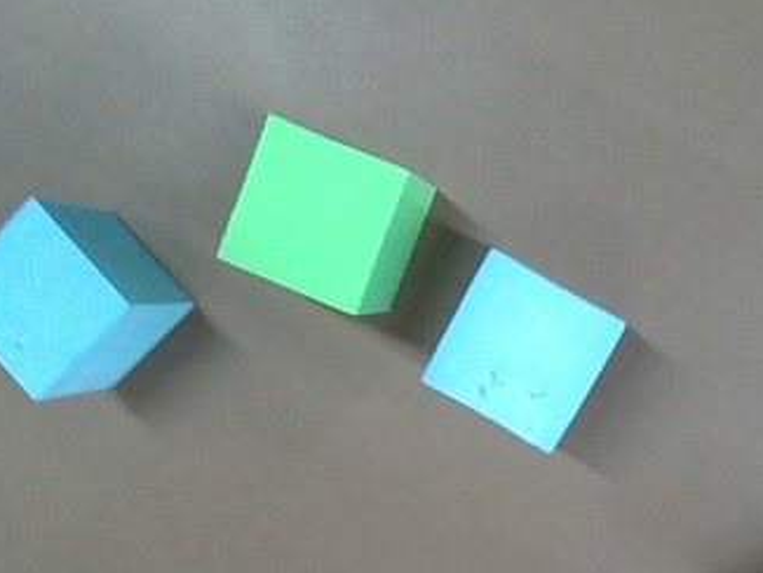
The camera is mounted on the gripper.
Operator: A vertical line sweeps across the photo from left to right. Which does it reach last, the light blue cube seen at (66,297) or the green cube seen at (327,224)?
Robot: The green cube.
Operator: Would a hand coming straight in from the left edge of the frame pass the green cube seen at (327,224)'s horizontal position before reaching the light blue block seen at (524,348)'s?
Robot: Yes.
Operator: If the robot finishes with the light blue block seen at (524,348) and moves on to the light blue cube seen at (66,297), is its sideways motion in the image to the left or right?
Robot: Left.
